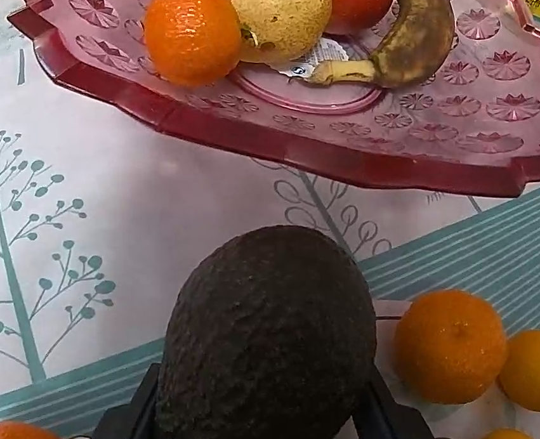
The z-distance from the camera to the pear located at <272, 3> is 150 mm.
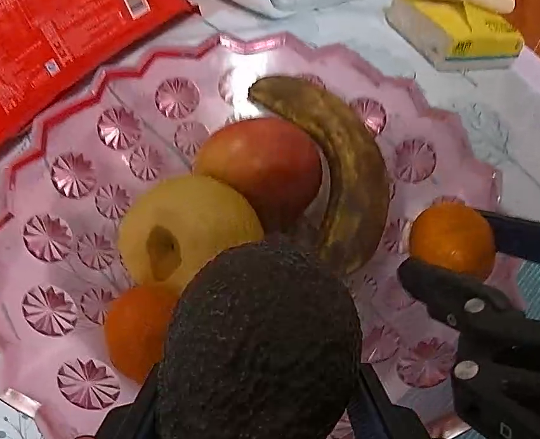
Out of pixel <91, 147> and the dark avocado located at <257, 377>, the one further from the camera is pixel <91, 147>.
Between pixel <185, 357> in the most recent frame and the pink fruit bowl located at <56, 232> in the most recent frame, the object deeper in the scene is the pink fruit bowl located at <56, 232> in the most recent frame.
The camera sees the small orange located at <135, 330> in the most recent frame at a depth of 145 mm.
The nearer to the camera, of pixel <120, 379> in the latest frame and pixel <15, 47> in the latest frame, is pixel <120, 379> in the latest frame.
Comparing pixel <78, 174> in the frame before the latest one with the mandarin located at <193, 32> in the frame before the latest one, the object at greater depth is pixel <78, 174> in the frame before the latest one.
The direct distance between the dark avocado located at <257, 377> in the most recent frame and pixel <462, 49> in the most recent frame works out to 386 mm.
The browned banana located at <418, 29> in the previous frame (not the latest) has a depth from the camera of 183 mm.
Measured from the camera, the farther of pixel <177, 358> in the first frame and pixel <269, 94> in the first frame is pixel <269, 94> in the first frame.
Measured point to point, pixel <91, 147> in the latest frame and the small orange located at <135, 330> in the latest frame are 128 mm apart.
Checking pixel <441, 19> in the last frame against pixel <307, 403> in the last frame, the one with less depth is pixel <307, 403> in the last frame.
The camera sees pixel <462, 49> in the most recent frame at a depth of 336 mm.
